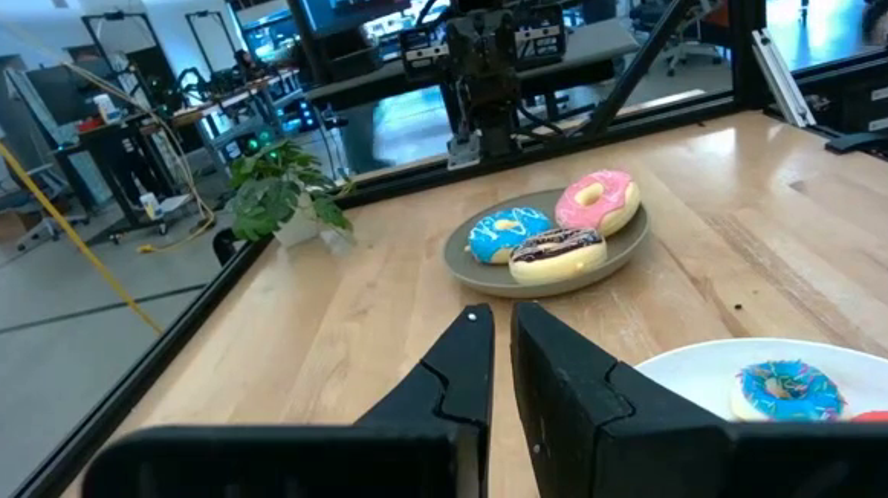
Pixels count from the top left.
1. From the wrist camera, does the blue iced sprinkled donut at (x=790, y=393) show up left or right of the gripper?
right
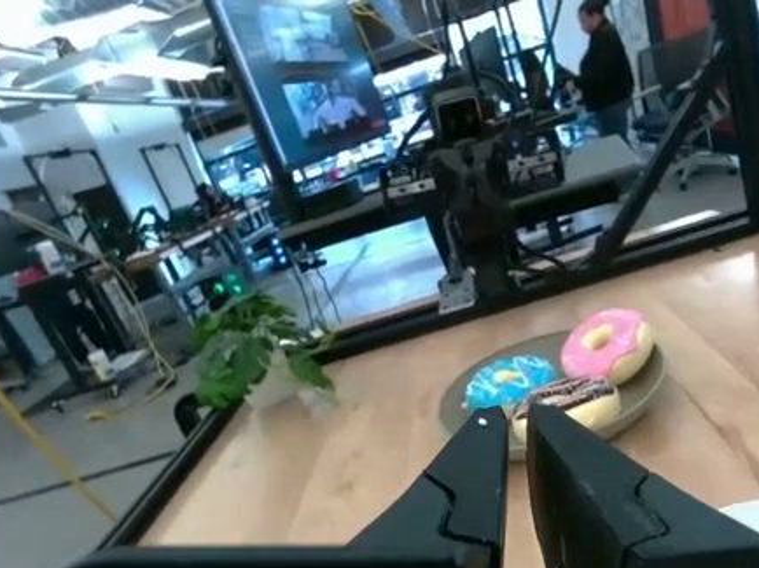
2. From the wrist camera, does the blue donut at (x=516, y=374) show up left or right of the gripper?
right
